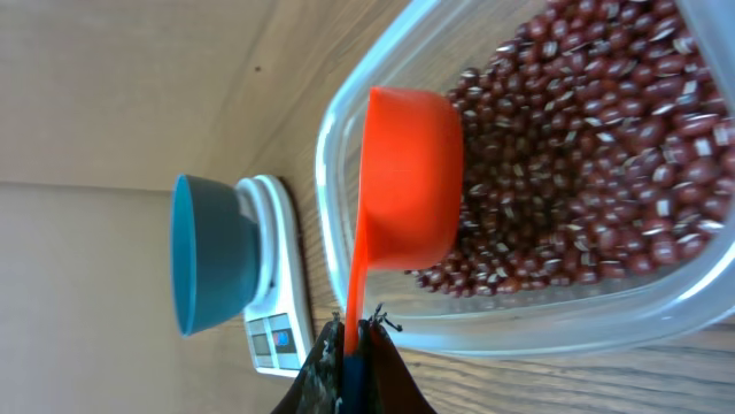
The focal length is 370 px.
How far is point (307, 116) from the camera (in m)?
0.378
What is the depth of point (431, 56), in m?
0.145
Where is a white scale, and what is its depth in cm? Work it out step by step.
Position in the image: (277, 311)
Opposite edges: (256, 176), (285, 375)
Size in the image = √((285 - 256)² + (375 - 176)²) = 201 px
Actual size ≈ 21.1 cm
Depth = focal length × actual size / size in the image = 370 × 21.1 / 201 = 38.8 cm
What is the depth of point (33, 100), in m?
0.582
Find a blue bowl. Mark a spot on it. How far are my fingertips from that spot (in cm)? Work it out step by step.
Where the fingertips would meet: pixel (363, 342), depth ≈ 9.5 cm
Blue bowl: pixel (215, 243), depth ≈ 33.1 cm
Forward = object depth - fingertip depth = 33.1 - 9.5 = 23.6 cm
Right of the fingertips ≈ -13.3 cm
Down from the fingertips ≈ -0.1 cm
Distance = √(forward² + right² + down²) = √(23.6² + (-13.3)² + (-0.1)²) = 27.1 cm
